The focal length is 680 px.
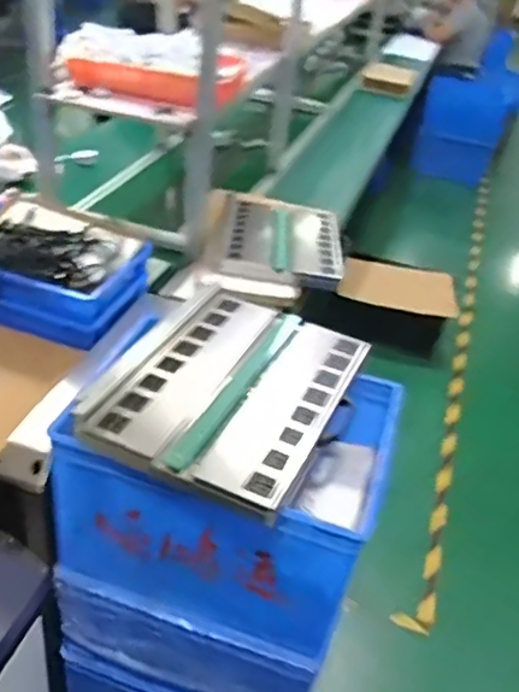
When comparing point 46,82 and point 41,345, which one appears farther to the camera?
point 46,82

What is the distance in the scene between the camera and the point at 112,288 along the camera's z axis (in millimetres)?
1447

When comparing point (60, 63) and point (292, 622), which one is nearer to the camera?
point (292, 622)

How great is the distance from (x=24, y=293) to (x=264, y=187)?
1.513 m

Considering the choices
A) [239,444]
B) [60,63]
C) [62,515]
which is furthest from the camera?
[60,63]

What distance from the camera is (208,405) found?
113.8 cm

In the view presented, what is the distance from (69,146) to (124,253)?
4.144ft

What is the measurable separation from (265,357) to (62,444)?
1.349 ft

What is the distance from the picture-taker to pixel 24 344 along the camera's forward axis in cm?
140.7

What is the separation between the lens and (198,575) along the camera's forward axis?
3.756ft

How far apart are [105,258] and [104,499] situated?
60.2 centimetres

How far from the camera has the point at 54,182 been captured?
224.3 cm

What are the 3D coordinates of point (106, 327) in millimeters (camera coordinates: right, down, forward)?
(-328, -38, 1451)

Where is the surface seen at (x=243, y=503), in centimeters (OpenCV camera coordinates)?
(-2.3, 22.1, 94.0)

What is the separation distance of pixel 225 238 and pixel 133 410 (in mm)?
869

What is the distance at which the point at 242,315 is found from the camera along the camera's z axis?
4.420 feet

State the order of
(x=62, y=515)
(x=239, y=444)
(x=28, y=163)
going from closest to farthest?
(x=239, y=444) → (x=62, y=515) → (x=28, y=163)

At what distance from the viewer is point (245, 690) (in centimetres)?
123.5

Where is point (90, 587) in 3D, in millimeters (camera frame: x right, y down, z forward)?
(-316, 452, 1230)

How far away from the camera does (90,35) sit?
5.958 feet

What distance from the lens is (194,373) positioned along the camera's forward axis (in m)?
1.176

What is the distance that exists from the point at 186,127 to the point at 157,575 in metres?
1.066
